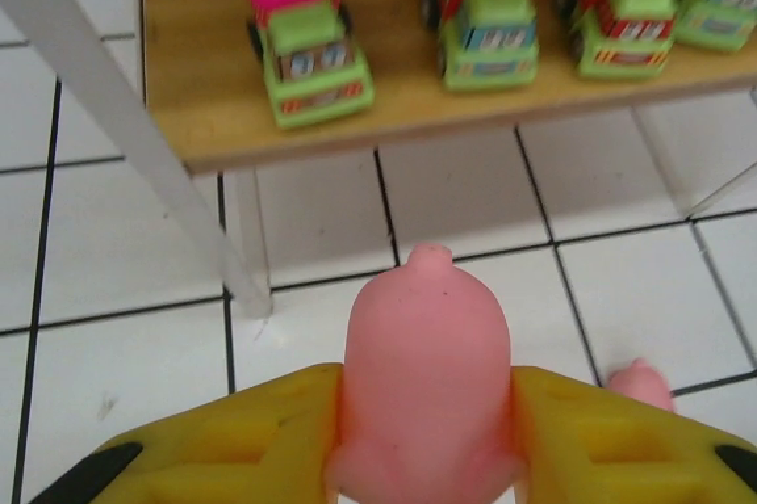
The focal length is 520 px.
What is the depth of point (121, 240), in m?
0.30
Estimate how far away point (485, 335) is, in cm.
8.1
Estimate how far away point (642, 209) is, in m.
0.35
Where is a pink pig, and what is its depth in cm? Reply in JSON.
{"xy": [427, 330], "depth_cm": 7.9}
